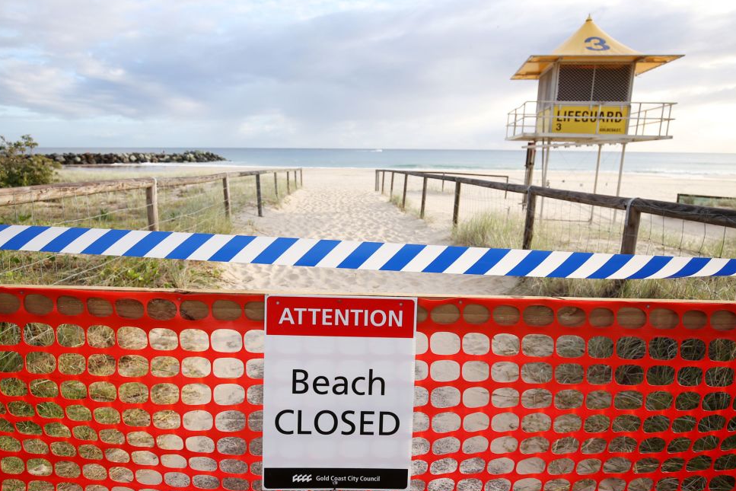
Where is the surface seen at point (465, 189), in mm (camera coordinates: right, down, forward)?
(5363, -3071, 25703)

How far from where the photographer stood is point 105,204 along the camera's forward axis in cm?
1117

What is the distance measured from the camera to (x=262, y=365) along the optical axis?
13.3ft

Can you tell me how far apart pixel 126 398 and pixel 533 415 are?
2.88m

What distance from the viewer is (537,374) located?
3.85m

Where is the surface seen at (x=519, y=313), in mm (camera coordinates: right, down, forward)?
(566, 254, 1748)

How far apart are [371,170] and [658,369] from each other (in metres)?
53.5

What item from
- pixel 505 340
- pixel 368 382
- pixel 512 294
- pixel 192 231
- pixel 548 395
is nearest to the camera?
pixel 368 382

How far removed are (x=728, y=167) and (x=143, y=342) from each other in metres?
91.5

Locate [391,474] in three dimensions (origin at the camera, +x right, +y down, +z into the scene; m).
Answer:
(0.09, 0.86, 1.74)

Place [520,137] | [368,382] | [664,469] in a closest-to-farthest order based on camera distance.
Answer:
[368,382], [664,469], [520,137]

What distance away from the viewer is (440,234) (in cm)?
1025

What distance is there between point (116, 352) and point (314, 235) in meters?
7.97

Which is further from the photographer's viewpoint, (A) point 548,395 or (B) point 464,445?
(A) point 548,395

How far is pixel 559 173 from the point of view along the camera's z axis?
57226 mm

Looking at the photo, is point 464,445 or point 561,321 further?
point 464,445

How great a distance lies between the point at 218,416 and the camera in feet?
10.6

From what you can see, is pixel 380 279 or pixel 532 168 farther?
pixel 532 168

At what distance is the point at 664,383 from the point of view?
3.36 metres

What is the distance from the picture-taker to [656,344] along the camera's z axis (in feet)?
12.2

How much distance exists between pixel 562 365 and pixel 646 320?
2.33m

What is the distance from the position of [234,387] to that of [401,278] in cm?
337

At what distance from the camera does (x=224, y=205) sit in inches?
411
